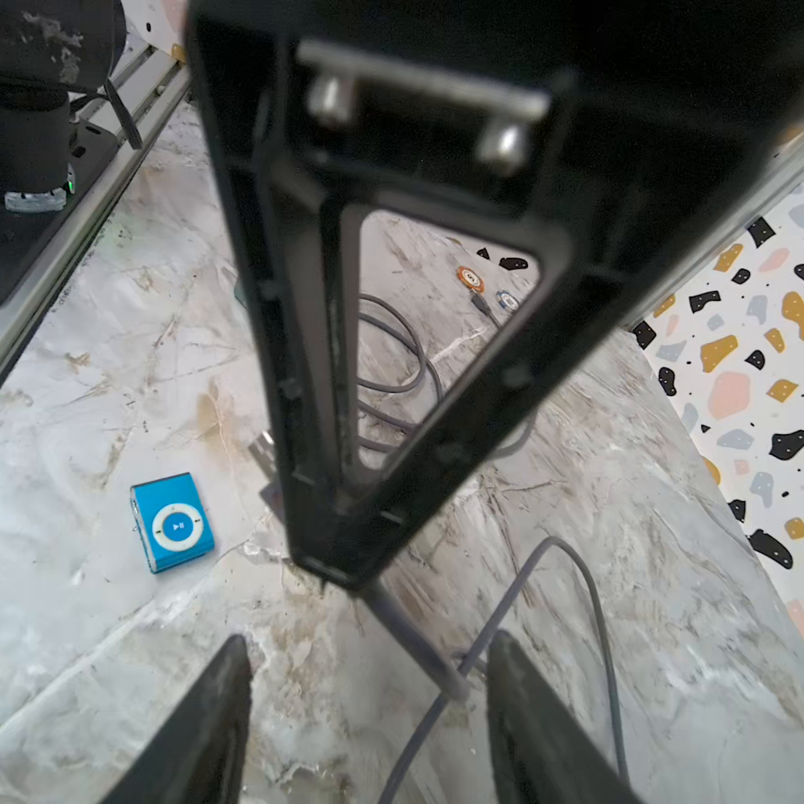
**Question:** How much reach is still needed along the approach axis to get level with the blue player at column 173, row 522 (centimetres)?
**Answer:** about 10.6 cm

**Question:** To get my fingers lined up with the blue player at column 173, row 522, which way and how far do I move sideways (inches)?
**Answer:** left 3.8 in

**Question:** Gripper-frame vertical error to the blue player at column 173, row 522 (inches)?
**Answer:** down 2.3 in

